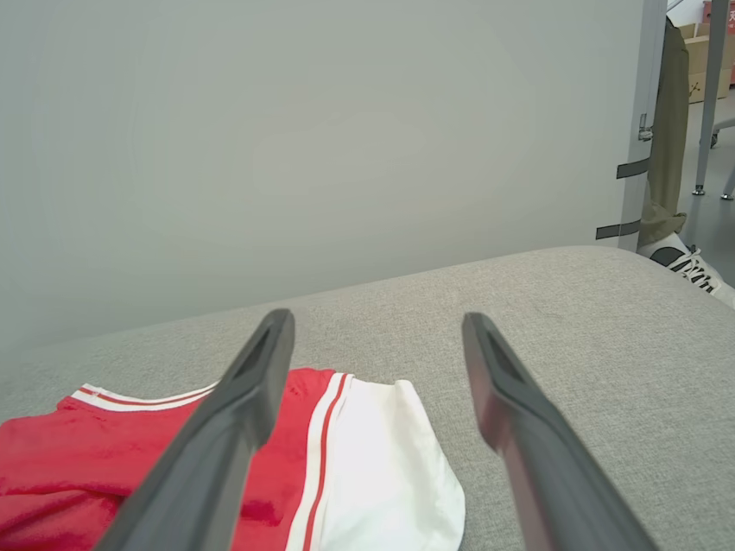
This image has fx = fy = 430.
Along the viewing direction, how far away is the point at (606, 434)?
It's about 25 cm away.

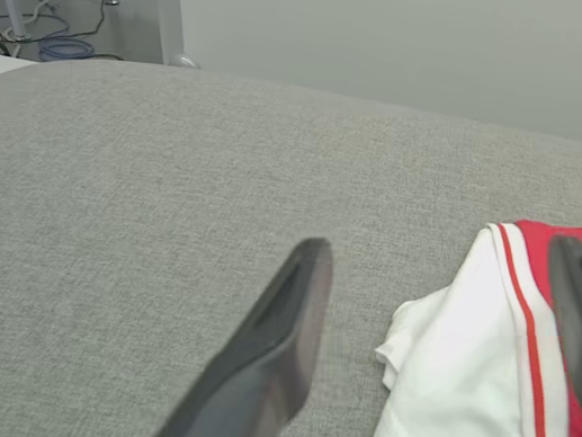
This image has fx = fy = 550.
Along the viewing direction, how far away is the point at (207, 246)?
It's about 28 cm away.

